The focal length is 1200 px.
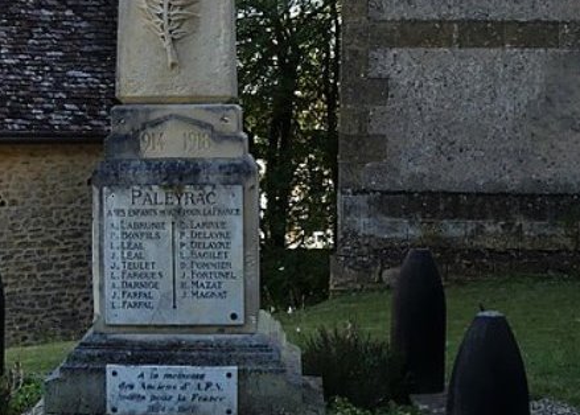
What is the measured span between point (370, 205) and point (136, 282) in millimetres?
8115

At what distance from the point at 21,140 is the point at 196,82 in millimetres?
8823

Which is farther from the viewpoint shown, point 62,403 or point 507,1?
point 507,1

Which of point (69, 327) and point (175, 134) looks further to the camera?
point (69, 327)

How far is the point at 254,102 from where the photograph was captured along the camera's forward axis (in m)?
21.5

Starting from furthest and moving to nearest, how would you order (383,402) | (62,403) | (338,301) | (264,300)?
(264,300) → (338,301) → (383,402) → (62,403)

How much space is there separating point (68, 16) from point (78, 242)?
10.2ft

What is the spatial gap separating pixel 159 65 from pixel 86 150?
9.53 metres

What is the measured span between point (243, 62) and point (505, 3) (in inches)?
329

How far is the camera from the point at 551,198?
13747mm

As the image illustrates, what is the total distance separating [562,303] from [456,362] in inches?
306

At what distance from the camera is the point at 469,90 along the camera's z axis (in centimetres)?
1376

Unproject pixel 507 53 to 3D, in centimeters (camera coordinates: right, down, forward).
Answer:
(244, -173, 1373)

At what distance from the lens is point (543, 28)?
13704 mm

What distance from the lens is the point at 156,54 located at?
5949 millimetres

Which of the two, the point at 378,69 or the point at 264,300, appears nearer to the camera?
the point at 378,69

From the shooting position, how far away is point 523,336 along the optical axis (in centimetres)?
1058

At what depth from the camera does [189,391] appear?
19.0ft

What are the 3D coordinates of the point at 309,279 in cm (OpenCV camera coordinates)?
(31, 114, 1924)

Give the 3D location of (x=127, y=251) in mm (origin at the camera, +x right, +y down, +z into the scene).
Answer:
(-807, 220, 5953)

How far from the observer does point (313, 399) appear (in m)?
6.01

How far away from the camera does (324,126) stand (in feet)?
72.2

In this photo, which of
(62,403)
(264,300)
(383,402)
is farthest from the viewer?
(264,300)
